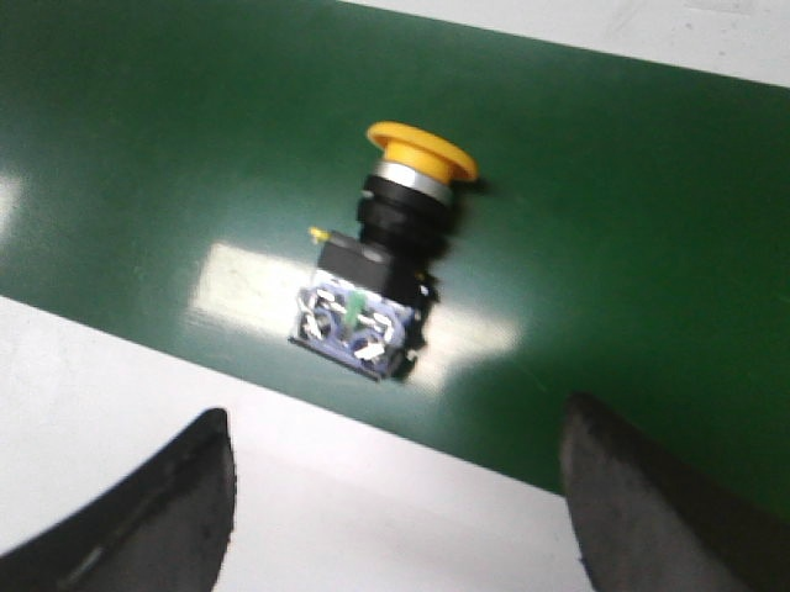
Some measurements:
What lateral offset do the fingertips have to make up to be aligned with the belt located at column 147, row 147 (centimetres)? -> Left by 10.2 centimetres
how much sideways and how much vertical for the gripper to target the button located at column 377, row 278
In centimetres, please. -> Left by 0.8 centimetres and up by 0.3 centimetres
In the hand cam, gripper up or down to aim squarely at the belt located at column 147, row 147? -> Up
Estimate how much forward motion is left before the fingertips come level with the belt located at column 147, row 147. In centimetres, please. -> Roughly 15.1 centimetres
